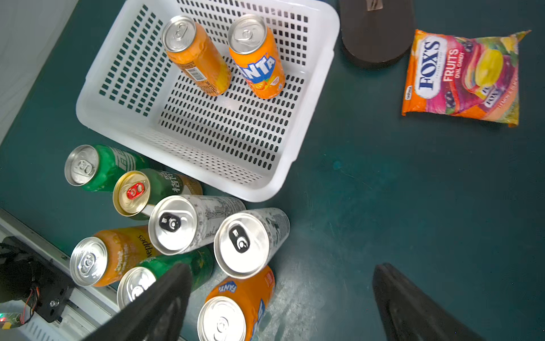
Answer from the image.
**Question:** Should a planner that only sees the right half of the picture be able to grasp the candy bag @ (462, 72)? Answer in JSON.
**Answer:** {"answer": "yes"}

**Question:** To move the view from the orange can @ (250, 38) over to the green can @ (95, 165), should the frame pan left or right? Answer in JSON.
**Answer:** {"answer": "left"}

